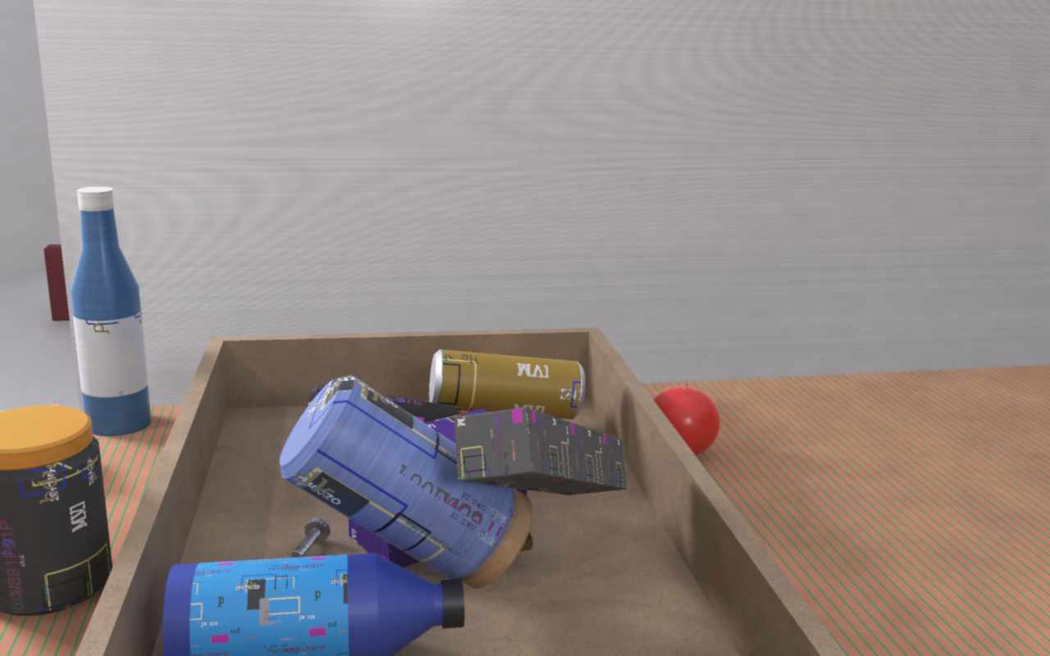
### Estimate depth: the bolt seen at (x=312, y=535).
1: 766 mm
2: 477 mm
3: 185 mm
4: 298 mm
1: 766 mm

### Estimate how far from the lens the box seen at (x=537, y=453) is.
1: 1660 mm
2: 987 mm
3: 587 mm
3: 587 mm

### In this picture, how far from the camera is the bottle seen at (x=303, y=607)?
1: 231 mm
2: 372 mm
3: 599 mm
3: 599 mm

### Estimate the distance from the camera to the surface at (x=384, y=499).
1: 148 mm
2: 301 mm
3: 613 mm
3: 613 mm

